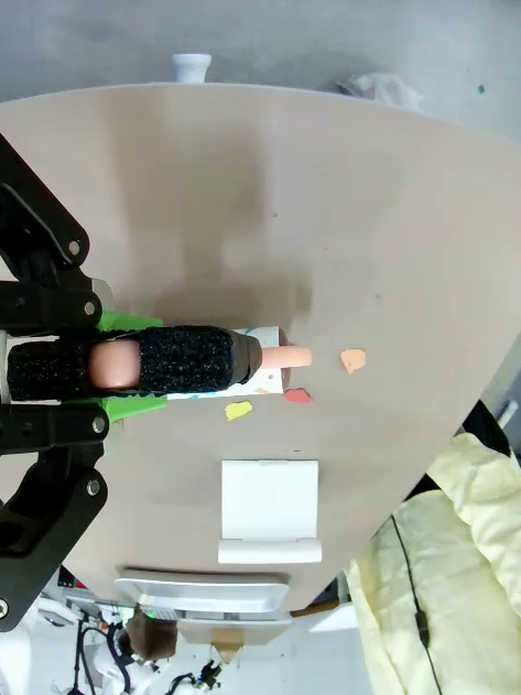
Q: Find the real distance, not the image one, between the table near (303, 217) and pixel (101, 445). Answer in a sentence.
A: The table near (303, 217) and pixel (101, 445) are 0.181 m apart.
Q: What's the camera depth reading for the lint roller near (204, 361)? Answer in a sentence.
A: Measured from the camera, the lint roller near (204, 361) is 0.108 m away.
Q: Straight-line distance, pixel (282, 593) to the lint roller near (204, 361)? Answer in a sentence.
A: The estimated distance from the lint roller near (204, 361) to pixel (282, 593) is 0.838 m.
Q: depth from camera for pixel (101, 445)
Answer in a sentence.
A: The z-distance from the camera to pixel (101, 445) is 0.109 m.
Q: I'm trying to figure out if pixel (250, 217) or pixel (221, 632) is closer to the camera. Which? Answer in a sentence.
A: Between pixel (250, 217) and pixel (221, 632), the lens is nearest to pixel (250, 217).
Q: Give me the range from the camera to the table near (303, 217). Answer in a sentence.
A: The table near (303, 217) has a depth from the camera of 0.234 m.
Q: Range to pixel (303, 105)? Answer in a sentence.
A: From the lens, pixel (303, 105) is about 0.188 m away.
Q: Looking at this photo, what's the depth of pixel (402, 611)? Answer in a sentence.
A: Pixel (402, 611) lies at roughly 0.533 m from the camera.
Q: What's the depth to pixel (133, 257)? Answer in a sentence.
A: The distance from the camera to pixel (133, 257) comes out to 0.246 m.
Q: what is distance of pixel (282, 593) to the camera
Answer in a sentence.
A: Pixel (282, 593) sits 0.754 m from the camera.
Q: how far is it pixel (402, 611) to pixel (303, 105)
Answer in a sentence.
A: Measured point to point, pixel (402, 611) and pixel (303, 105) are 0.699 m apart.
